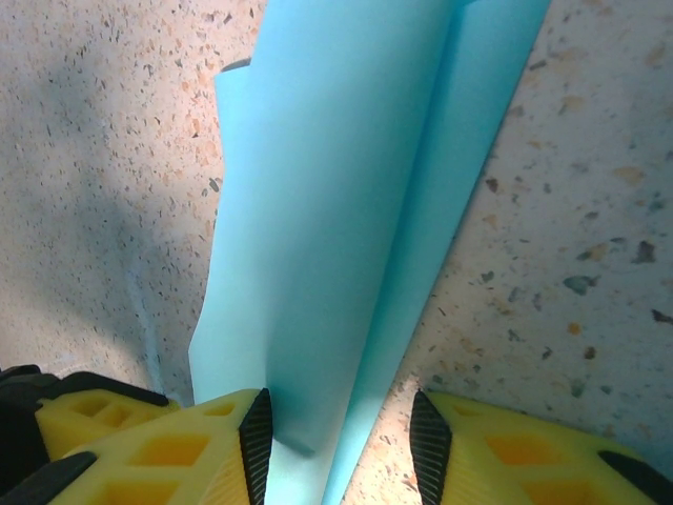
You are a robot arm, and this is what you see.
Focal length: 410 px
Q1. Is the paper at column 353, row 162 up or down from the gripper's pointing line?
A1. up

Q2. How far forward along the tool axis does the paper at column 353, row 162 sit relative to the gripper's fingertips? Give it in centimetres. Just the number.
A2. 0.6

